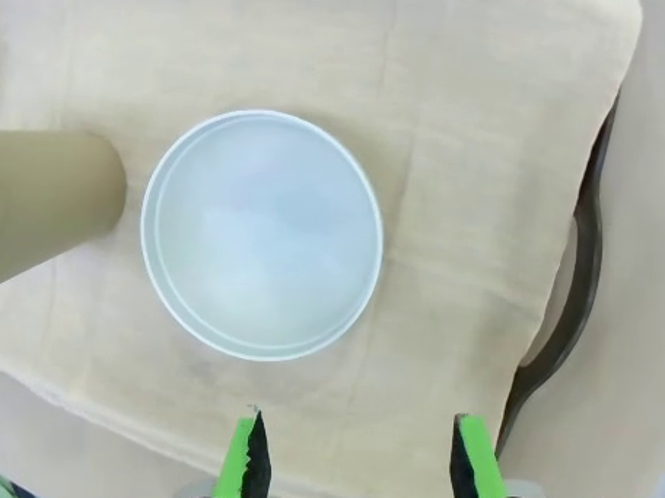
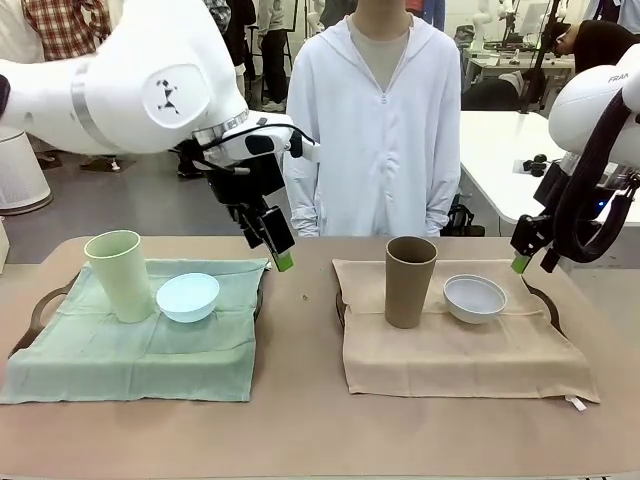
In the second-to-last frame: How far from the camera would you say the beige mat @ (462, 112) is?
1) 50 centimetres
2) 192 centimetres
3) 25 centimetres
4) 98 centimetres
3)
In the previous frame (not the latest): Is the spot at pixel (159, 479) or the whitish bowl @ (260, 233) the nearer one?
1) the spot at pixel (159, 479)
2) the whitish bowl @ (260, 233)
2)
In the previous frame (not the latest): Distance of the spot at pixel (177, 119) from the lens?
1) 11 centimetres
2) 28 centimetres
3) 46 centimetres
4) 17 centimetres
2)
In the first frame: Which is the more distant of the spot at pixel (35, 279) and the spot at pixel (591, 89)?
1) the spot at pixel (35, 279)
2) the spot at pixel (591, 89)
1)
